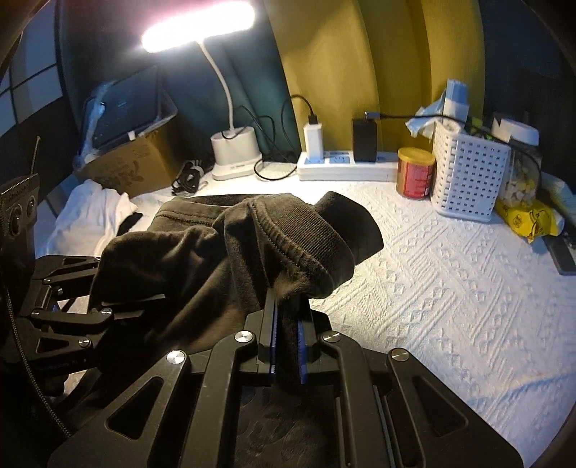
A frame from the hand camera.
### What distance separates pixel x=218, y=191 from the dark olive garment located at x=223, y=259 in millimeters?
267

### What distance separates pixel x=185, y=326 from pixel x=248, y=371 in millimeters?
85

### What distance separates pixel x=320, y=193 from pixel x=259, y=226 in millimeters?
228

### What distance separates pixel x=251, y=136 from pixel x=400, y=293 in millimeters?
381

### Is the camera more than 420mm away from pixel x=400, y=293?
no

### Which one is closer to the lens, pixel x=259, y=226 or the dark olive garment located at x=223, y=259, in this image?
pixel x=259, y=226

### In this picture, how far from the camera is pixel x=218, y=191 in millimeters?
377

